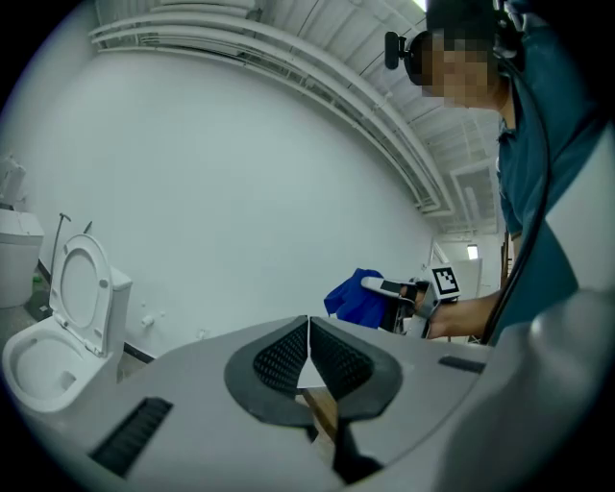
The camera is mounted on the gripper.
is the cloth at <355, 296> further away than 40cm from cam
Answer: no
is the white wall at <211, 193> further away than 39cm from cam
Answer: yes
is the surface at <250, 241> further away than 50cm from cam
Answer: yes
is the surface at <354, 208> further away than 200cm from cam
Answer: no
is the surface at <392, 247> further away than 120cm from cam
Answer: yes
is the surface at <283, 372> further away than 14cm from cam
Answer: no
